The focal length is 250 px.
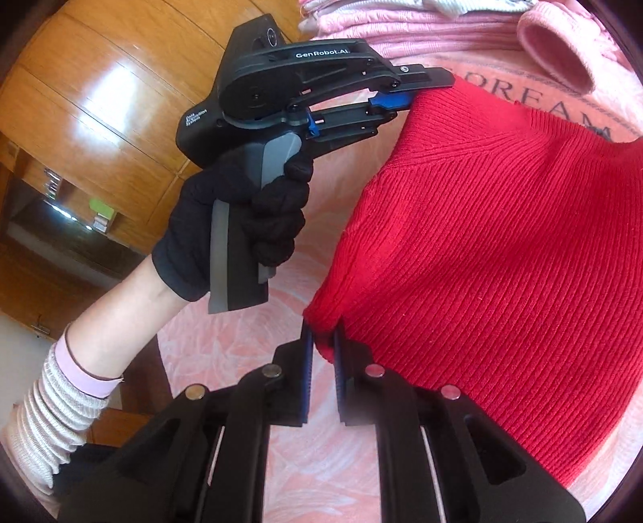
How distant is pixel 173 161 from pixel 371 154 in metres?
1.613

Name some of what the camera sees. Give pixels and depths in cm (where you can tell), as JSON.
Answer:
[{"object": "pale ribbed sleeve", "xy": [60, 406]}, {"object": "black glove", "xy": [191, 231], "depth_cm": 15.5}, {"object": "red ribbed knit garment", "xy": [482, 248], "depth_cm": 11.2}]

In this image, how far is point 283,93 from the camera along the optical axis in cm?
10.8

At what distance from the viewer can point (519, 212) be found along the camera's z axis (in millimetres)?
108

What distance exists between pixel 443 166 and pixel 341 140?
0.076m

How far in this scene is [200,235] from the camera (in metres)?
0.156

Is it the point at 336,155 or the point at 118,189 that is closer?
the point at 336,155

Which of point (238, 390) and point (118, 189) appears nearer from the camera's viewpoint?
point (238, 390)

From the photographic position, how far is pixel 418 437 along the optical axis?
1.88 inches

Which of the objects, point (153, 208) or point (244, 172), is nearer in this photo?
point (244, 172)

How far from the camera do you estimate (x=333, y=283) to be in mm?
124

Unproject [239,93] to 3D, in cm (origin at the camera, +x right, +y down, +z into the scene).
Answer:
(-4.2, -8.5, 9.7)

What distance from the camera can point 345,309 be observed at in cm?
12.4

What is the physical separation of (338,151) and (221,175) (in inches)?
8.22

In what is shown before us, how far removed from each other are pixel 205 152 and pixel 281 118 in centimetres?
5.3

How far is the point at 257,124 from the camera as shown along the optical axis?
0.118 metres

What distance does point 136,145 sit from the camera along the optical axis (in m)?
1.124

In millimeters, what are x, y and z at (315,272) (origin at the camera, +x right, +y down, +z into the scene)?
(-8, 8, 255)
